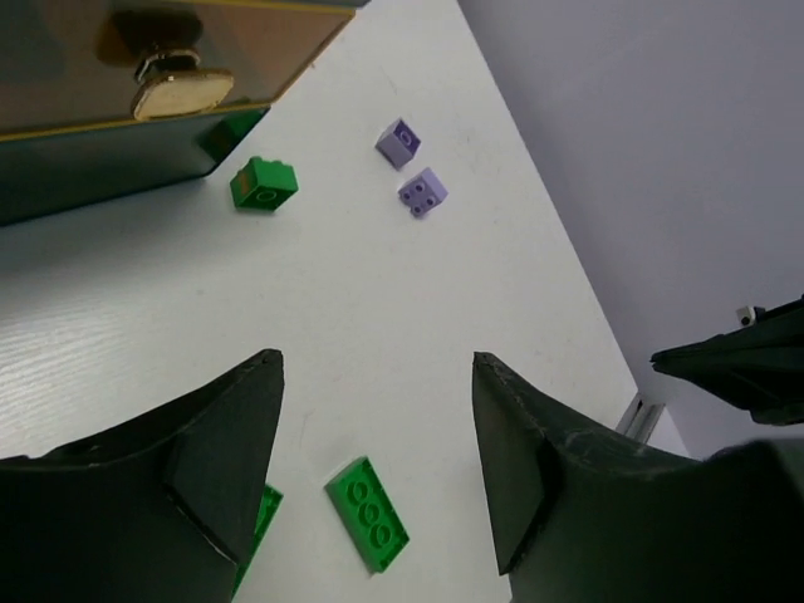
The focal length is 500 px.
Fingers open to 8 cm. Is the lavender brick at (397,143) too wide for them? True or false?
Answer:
false
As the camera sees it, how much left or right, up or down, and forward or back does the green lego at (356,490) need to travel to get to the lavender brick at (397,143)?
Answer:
right by 2.8 cm, up by 26.8 cm, forward by 14.0 cm
